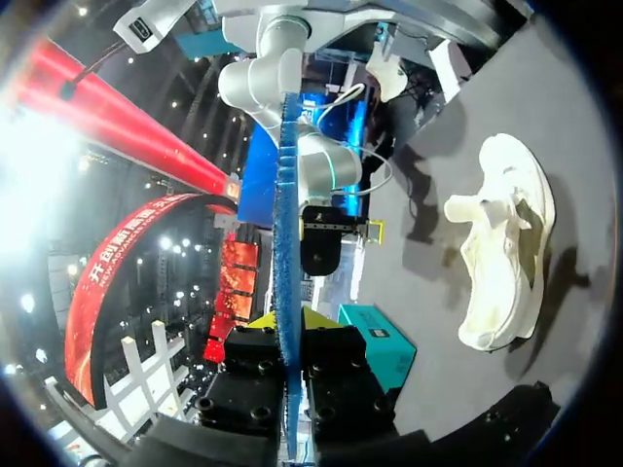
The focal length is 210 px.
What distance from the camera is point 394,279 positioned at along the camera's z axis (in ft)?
2.032

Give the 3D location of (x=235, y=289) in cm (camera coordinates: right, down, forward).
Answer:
(-233.9, 189.3, 645.1)

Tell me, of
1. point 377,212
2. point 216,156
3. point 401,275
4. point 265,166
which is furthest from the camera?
point 216,156

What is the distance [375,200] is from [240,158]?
24.057 ft

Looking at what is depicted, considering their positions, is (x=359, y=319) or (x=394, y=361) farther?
(x=359, y=319)

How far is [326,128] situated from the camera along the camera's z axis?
2.461 metres

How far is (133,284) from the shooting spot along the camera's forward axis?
3.665m

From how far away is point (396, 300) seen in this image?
0.578 metres

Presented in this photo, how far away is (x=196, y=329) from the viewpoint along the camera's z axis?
5.890m

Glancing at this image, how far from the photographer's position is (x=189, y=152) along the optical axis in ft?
13.655

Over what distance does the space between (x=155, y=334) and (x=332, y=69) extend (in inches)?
325.61

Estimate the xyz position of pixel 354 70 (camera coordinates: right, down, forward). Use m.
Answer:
(1.232, -4.020, 3.823)

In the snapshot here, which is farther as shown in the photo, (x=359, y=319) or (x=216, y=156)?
(x=216, y=156)

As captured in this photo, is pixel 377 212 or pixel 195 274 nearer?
pixel 377 212

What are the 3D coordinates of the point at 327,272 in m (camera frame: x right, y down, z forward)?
(0.036, 0.064, 0.327)

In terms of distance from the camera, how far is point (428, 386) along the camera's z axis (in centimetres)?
29.1

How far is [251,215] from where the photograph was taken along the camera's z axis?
239.8cm

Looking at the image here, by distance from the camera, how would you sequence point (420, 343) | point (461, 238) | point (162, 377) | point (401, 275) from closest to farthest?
point (461, 238) < point (420, 343) < point (401, 275) < point (162, 377)

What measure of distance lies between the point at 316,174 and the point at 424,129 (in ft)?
1.295

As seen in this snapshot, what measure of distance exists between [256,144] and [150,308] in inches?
201.33

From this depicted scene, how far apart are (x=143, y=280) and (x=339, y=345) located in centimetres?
583.7

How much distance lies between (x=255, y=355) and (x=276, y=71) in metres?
0.465

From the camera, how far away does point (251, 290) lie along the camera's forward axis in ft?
21.153
